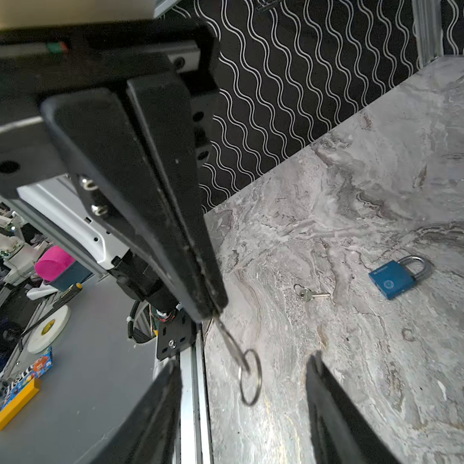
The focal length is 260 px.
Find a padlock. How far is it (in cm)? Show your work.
Position in the image: (393, 279)
Edge pixels: (378, 287), (425, 260)
Span in the image = sqrt((425 - 378)^2 + (287 - 260)^2) = 54 px
Actual span: about 6.7 cm
Distance from the camera = focal length * actual span / span in the image = 260 * 6.7 / 54 = 32.3 cm
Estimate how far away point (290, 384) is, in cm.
29.8
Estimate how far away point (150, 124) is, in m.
0.085
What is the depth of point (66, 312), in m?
0.663
